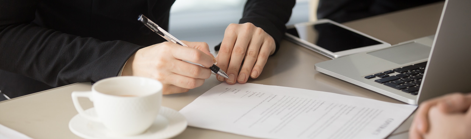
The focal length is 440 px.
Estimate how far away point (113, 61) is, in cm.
61.2
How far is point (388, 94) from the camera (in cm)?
60.7
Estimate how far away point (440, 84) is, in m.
0.575
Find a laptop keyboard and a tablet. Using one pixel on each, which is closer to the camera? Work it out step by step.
Laptop keyboard: at (402, 78), depth ≈ 64.8 cm
Tablet: at (332, 38), depth ≈ 88.2 cm
Comparison: 64.8 < 88.2
Answer: laptop keyboard
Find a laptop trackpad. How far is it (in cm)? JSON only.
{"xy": [403, 53], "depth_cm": 76.8}
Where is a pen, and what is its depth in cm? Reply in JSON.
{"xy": [177, 41], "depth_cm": 65.0}
